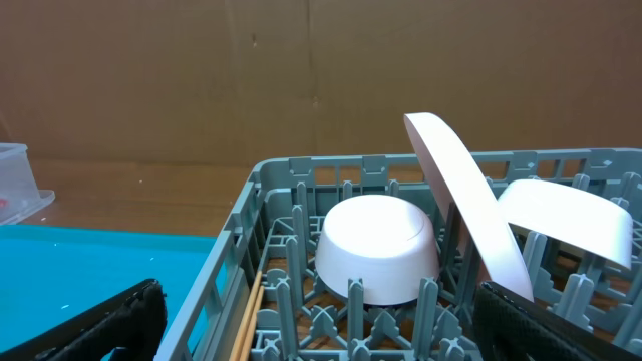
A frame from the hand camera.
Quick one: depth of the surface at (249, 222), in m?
0.347 m.
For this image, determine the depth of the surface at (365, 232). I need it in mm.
275 mm.
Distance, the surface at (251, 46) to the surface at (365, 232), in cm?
44.0 cm.
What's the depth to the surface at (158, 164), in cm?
71.8 cm.
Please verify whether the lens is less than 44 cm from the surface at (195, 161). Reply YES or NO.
NO.
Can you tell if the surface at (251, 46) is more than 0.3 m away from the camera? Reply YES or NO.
YES.
